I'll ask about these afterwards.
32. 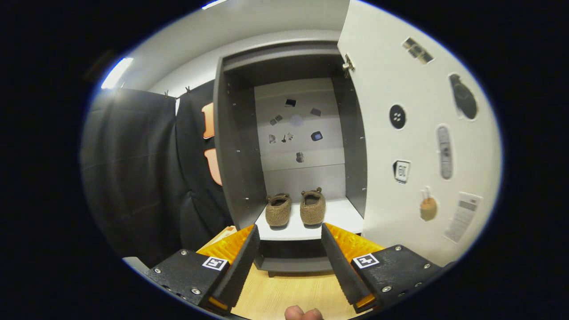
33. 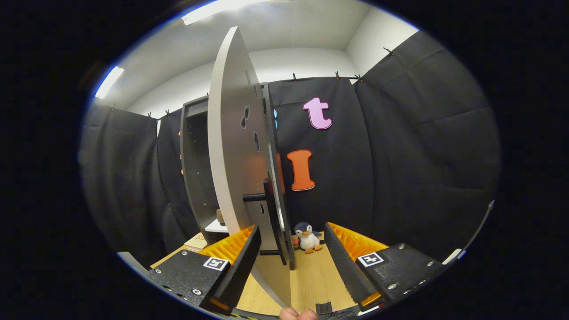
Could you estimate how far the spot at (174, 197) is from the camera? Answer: 93.7 cm
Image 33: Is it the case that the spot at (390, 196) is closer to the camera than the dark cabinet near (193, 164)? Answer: No
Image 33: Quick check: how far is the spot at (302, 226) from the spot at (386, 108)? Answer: 96.6 cm
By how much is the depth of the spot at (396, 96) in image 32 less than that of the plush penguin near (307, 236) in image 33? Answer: 54.1 cm
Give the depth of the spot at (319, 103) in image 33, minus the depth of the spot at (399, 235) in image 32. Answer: 75.1 cm
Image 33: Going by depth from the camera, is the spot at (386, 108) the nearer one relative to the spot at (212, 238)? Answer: No
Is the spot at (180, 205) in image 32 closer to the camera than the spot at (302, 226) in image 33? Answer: No
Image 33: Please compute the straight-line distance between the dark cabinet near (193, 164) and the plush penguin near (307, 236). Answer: 67.9 cm
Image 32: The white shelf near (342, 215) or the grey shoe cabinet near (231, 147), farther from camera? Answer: The white shelf
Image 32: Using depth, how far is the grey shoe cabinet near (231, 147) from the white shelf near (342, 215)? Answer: 41.2 cm
